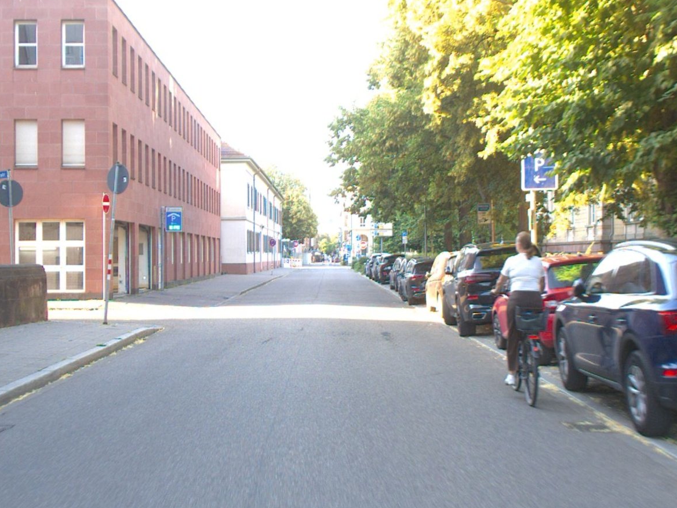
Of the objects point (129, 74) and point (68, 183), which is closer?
point (68, 183)

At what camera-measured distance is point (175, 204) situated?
1729 inches

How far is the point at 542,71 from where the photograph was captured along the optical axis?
65.5ft

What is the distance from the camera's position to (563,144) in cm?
1944

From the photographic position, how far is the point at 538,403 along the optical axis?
9926 mm

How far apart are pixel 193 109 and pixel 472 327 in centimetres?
3467

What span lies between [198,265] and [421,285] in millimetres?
24558

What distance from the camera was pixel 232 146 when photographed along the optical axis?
71.4 m

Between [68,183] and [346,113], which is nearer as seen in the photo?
[68,183]

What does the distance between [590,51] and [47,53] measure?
1797 cm

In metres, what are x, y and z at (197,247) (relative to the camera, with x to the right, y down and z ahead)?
(-8.09, -0.35, 53.35)

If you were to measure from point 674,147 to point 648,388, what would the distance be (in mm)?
9929

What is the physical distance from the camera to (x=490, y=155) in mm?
31403

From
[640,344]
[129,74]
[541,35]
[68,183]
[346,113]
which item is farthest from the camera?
[346,113]

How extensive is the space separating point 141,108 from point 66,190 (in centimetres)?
669

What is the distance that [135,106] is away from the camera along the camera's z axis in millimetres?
33800

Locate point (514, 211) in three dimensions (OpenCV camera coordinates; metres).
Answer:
(6.96, -1.62, 37.20)

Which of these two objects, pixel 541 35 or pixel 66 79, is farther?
pixel 66 79

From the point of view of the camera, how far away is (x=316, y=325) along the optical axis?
67.6 ft

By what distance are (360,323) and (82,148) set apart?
12.7 metres

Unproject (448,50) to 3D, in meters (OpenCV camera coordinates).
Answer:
(3.40, -6.00, 29.10)

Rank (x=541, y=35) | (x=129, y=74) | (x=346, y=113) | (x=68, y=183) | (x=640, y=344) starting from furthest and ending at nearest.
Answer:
(x=346, y=113) → (x=129, y=74) → (x=68, y=183) → (x=541, y=35) → (x=640, y=344)

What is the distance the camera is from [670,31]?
16.8 meters
